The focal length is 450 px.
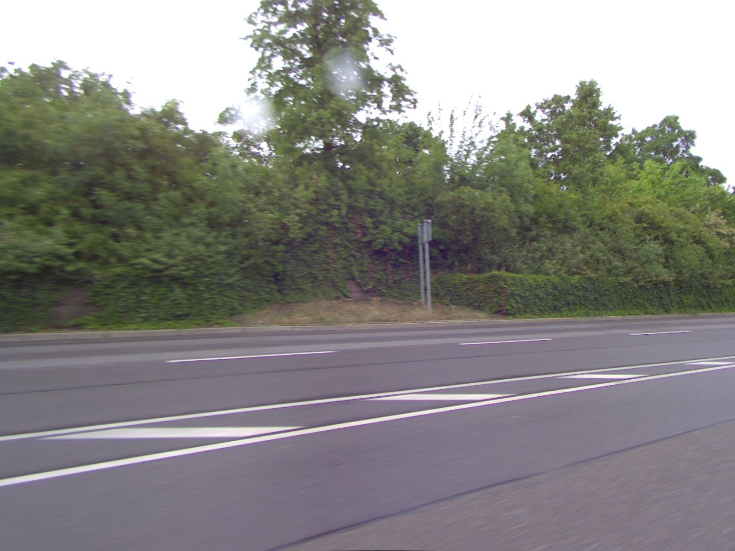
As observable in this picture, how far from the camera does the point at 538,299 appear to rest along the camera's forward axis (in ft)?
53.7

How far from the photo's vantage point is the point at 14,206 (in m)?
10.6

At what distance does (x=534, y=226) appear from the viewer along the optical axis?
1811 cm

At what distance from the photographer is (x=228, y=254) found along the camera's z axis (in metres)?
13.0

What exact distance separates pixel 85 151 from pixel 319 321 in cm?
680

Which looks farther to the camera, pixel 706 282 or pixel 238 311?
pixel 706 282

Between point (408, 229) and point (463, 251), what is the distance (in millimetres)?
2925

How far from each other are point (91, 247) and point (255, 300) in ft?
13.9

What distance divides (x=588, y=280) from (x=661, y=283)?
458cm

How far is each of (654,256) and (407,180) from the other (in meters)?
12.6

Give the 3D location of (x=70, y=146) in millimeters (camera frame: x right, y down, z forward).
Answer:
(-7450, -3116, 11674)

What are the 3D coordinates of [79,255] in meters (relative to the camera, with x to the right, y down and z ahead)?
(-6.82, -0.45, 10.98)

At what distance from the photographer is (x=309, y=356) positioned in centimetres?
811

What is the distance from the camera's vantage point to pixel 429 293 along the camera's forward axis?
53.6 feet

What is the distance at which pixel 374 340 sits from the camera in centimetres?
1000

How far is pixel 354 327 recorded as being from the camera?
12379mm

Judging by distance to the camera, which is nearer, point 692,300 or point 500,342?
point 500,342

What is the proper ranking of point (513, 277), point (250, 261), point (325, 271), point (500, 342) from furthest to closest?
1. point (513, 277)
2. point (325, 271)
3. point (250, 261)
4. point (500, 342)

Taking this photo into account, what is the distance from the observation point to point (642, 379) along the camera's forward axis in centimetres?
659

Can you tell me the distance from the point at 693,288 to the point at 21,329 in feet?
81.7

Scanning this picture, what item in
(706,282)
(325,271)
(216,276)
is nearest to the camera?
(216,276)

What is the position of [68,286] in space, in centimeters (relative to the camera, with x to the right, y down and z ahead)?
(-679, 24, 1055)

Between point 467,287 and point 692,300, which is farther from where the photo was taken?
point 692,300
